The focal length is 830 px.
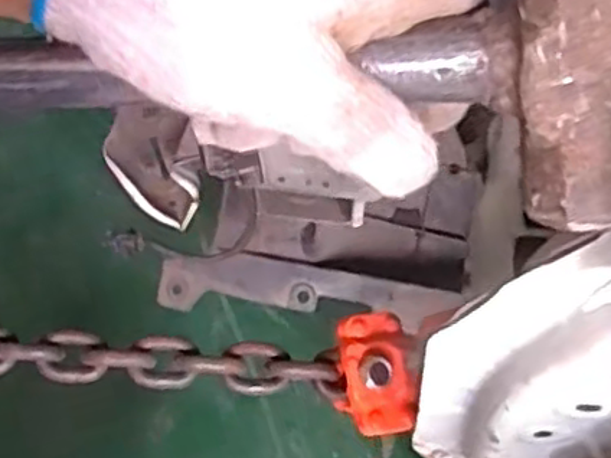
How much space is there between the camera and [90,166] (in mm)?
1058

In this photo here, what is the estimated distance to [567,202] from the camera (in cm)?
26.6

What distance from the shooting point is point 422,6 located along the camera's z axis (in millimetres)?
247

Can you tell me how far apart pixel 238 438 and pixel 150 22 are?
2.381 ft

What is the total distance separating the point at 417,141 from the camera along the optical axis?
260 millimetres

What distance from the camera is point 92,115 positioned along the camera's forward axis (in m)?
1.054

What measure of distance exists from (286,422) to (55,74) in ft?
2.220

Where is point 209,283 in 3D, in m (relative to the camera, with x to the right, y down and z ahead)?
(-0.103, 0.054, 0.874)

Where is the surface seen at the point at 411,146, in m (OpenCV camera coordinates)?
(0.031, -0.026, 0.260)

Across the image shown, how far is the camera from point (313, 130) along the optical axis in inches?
9.46

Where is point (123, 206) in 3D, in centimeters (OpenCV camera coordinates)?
(-23.8, -3.0, 106.0)

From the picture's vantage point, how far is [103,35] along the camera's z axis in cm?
22.5

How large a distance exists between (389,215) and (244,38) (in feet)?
2.344

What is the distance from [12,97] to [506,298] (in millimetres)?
194

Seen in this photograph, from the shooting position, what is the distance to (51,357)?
427 millimetres

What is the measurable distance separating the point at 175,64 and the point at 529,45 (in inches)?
3.87

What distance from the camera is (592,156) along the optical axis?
25.4 centimetres
